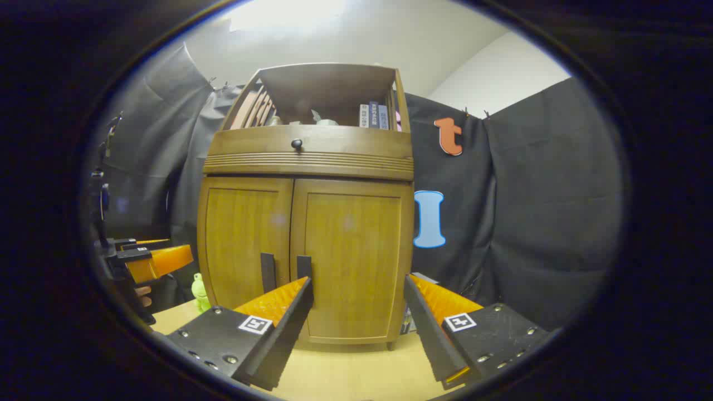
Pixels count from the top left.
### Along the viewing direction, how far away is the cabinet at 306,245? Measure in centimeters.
The depth of the cabinet at 306,245 is 36.7 centimeters.

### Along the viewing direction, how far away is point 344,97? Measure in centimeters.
The depth of point 344,97 is 71.5 centimeters.

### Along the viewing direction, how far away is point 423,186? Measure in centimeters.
The depth of point 423,186 is 92.9 centimeters.

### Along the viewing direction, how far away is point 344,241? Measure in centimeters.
The depth of point 344,241 is 37.8 centimeters.

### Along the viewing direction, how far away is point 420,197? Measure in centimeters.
The depth of point 420,197 is 91.1 centimeters.

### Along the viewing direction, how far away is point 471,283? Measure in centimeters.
The depth of point 471,283 is 80.1 centimeters.

